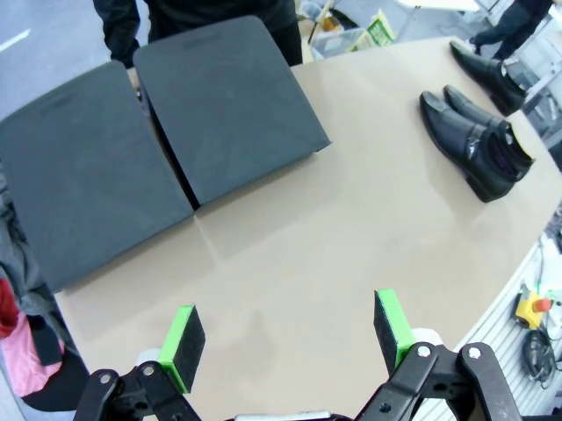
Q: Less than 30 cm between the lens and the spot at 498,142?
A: No.
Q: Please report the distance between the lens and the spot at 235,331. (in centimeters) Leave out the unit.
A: 40.9
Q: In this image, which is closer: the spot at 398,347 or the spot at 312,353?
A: spot at 398,347
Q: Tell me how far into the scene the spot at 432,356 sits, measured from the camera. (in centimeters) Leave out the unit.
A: 8.7
